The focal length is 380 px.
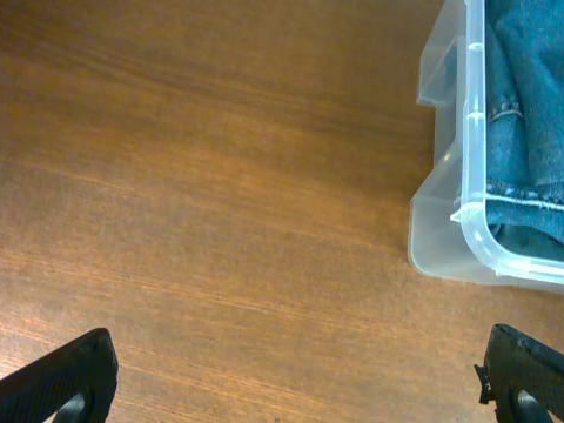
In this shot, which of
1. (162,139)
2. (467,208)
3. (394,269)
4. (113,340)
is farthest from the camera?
(162,139)

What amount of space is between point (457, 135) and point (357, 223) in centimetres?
12.6

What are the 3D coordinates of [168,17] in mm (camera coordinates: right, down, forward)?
(-112, -193, 383)

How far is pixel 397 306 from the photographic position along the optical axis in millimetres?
311

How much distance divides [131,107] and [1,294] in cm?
18.1

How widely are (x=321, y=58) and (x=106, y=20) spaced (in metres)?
0.21

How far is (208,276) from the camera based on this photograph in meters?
0.31

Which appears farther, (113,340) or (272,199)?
(272,199)

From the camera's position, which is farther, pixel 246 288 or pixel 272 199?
pixel 272 199

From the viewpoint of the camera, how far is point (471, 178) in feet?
0.68

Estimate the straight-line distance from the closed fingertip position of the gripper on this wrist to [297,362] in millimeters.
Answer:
215

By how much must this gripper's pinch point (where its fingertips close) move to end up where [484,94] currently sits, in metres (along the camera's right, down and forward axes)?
(0.117, -0.104, 0.126)

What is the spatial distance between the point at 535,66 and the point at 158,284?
0.31 meters

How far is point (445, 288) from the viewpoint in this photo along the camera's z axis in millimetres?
318

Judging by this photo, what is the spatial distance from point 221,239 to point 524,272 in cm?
21.8

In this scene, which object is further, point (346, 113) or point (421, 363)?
point (346, 113)

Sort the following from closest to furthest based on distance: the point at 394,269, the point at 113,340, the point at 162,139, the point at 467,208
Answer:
the point at 467,208
the point at 113,340
the point at 394,269
the point at 162,139

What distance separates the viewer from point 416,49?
391 mm

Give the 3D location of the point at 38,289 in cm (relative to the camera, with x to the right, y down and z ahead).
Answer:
(-18.5, 6.0, 29.9)

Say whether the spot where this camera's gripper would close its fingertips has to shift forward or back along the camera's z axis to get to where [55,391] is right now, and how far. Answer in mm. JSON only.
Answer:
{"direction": "back", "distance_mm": 20}

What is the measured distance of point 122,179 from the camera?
33.0 cm

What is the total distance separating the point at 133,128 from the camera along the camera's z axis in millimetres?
344

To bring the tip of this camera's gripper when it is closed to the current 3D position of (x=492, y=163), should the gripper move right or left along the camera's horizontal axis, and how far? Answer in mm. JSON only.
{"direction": "right", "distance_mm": 123}

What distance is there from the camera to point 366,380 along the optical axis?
11.52 inches

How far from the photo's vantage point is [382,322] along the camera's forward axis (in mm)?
306

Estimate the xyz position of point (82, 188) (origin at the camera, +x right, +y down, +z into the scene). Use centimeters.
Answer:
(-16.5, -1.9, 32.5)

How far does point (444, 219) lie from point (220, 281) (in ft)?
0.58
